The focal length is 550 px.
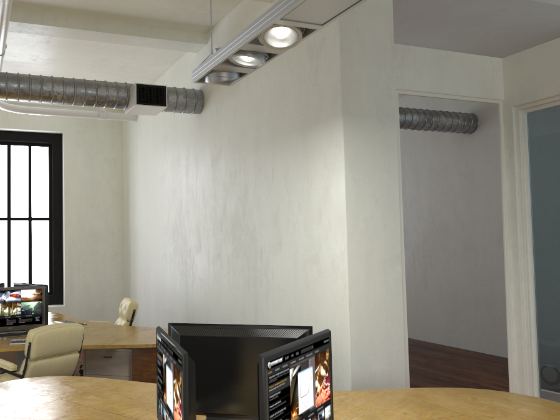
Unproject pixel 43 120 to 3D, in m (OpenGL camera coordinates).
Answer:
(-4.42, 1.70, -9.86)

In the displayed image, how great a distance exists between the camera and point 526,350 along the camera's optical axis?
5379 mm

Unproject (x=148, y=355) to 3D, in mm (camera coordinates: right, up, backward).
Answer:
(-1339, -1502, -5544)

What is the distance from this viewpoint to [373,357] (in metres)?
4.65

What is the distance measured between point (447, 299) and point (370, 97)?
238 inches

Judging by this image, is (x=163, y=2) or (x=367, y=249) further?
(x=163, y=2)

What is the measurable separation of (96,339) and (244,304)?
65.1 inches

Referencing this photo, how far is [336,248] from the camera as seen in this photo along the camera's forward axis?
4.70 metres

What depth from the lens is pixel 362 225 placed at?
4673 millimetres

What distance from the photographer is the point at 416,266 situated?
416 inches

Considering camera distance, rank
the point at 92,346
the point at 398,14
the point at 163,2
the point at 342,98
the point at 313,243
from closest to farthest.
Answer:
the point at 342,98 → the point at 313,243 → the point at 92,346 → the point at 163,2 → the point at 398,14

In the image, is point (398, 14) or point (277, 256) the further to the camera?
point (398, 14)

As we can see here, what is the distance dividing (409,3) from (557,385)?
420 centimetres

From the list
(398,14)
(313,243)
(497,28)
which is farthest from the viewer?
(497,28)

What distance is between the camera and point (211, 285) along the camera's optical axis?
6.85 meters

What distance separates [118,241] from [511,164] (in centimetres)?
723

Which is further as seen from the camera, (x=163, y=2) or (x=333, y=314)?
(x=163, y=2)

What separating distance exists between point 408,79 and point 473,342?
19.2 feet

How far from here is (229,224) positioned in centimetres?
641

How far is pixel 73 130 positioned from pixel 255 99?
562cm

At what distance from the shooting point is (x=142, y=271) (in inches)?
370

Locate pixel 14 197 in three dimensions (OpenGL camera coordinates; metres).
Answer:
(-8.44, 0.42, -16.51)

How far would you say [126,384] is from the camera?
3848 millimetres
